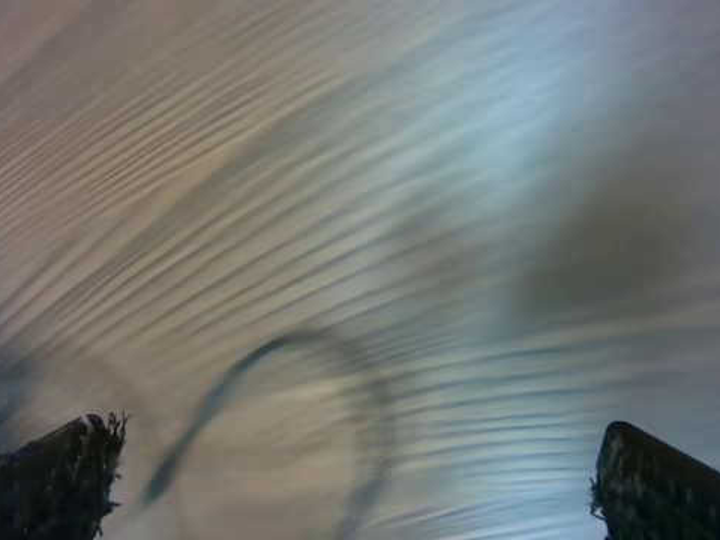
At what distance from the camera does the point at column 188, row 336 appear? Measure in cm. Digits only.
27
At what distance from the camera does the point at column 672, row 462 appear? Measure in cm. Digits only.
8
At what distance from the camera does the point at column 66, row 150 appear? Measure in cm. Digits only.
27
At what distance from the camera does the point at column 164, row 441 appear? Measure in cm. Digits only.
29
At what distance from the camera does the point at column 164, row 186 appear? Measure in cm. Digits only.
25
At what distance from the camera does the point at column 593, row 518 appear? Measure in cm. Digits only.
20
